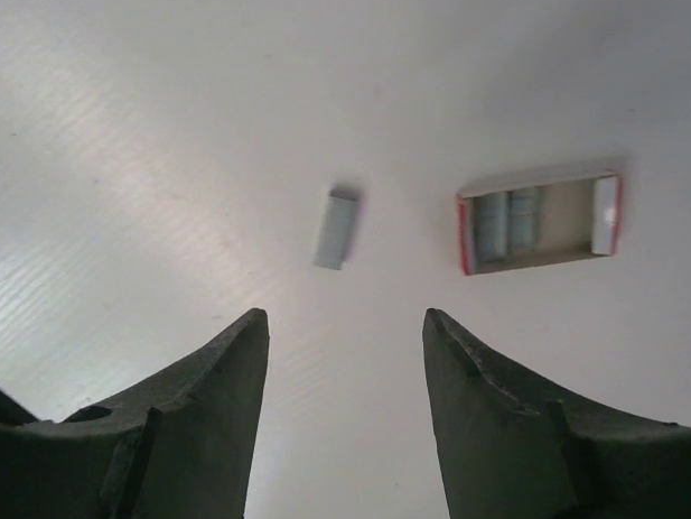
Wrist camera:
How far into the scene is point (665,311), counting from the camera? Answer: 234 mm
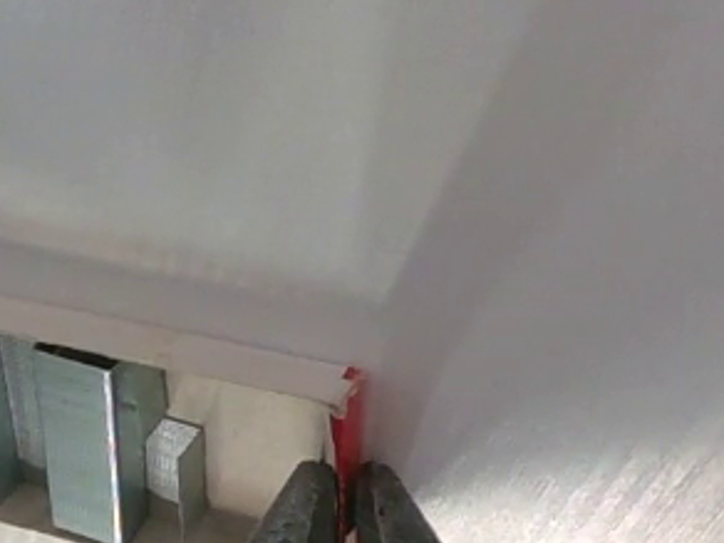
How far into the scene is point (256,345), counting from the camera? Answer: 143 mm
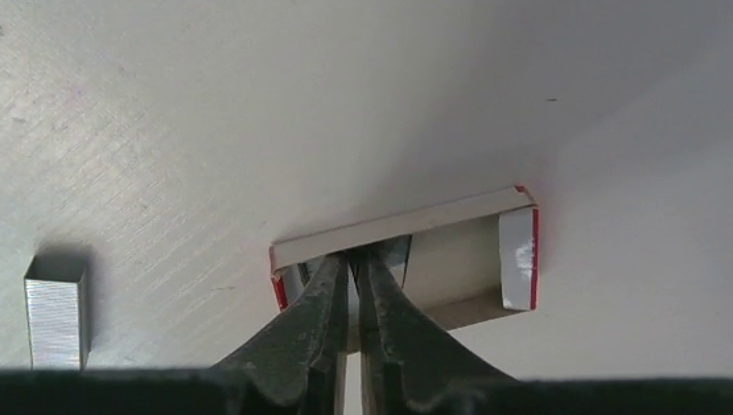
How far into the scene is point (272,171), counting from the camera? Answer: 131 mm
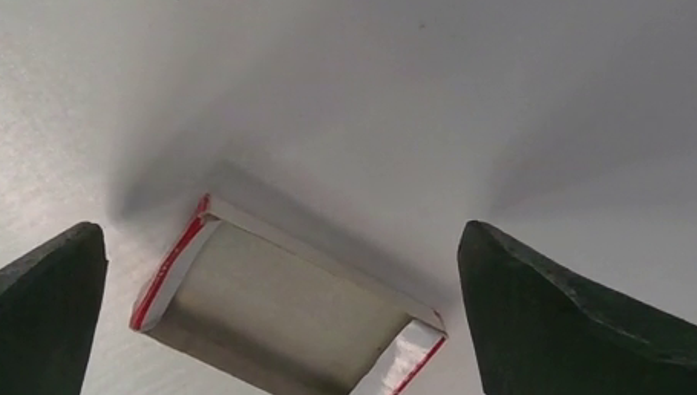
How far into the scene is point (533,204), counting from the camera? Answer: 161 mm
